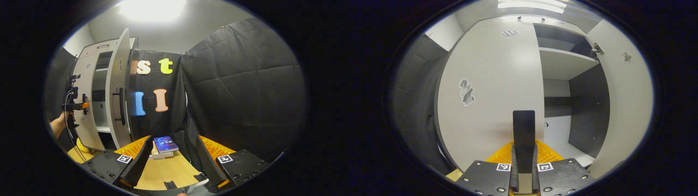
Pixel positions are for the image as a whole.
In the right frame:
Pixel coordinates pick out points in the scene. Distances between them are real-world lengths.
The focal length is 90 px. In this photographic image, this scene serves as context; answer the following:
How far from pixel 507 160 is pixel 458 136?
14.3 centimetres

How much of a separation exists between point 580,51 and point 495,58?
0.405m

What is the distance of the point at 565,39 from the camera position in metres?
0.280

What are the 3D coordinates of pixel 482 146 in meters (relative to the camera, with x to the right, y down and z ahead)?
(-0.079, 0.106, 0.133)

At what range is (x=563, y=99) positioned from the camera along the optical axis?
0.488 m

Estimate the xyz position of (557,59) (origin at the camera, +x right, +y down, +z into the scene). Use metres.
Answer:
(0.118, -0.154, 0.252)

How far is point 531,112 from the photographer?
0.104 m

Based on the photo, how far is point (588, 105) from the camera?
310 millimetres

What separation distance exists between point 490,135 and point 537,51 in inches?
8.32

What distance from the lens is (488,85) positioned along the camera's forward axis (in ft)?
0.488

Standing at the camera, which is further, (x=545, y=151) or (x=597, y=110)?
(x=597, y=110)

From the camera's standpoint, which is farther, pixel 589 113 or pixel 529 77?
pixel 589 113

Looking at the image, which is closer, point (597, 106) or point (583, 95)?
point (597, 106)

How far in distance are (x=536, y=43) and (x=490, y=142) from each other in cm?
26.1

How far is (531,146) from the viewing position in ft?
0.319

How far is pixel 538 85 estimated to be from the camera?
14.8cm

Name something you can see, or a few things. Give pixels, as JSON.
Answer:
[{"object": "dark panel", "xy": [417, 103]}]

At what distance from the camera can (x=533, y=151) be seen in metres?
0.092
